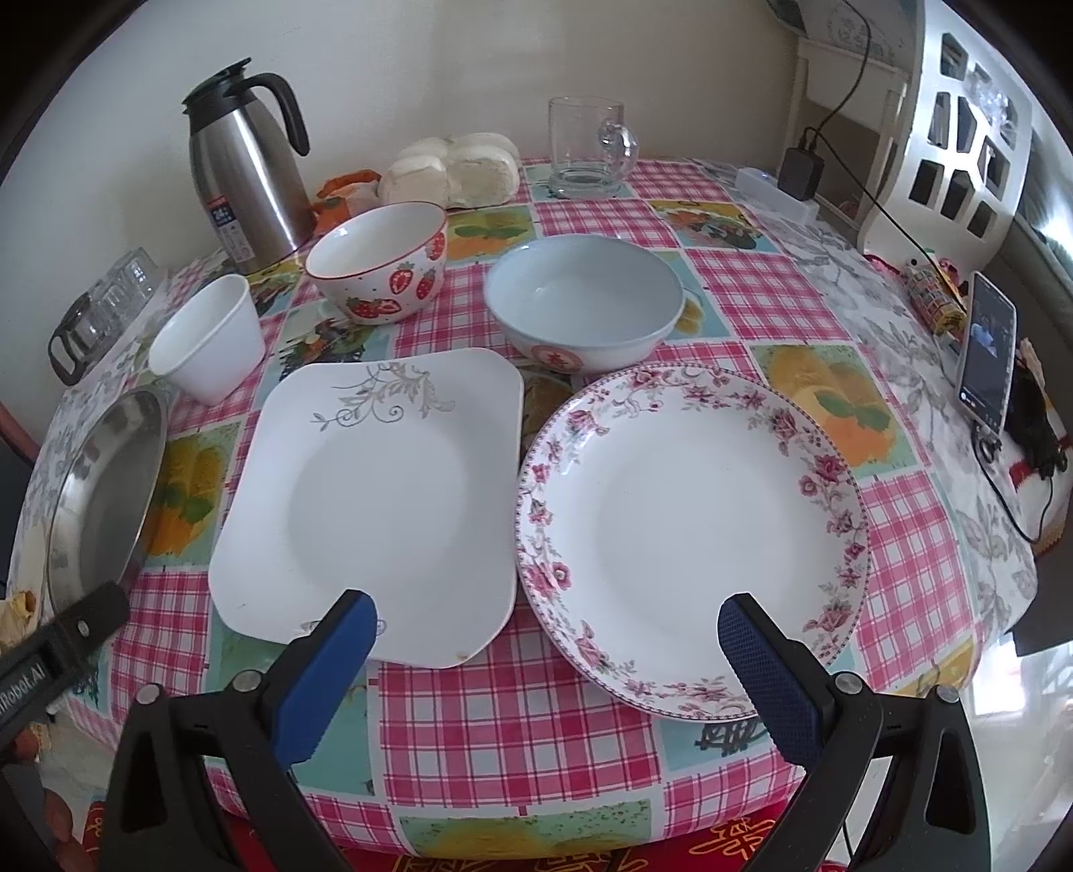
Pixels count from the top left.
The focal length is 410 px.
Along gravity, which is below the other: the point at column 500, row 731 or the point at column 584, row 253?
the point at column 500, row 731
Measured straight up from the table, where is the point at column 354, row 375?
2.2 centimetres
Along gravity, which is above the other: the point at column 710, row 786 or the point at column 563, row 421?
the point at column 563, row 421
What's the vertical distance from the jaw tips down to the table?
6.0 centimetres
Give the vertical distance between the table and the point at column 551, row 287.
2.9 centimetres
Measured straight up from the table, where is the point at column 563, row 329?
2.3 centimetres
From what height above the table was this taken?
19.1 centimetres
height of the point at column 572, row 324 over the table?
2.3 centimetres
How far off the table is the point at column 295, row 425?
1.7 centimetres
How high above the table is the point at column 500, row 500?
1.6 centimetres
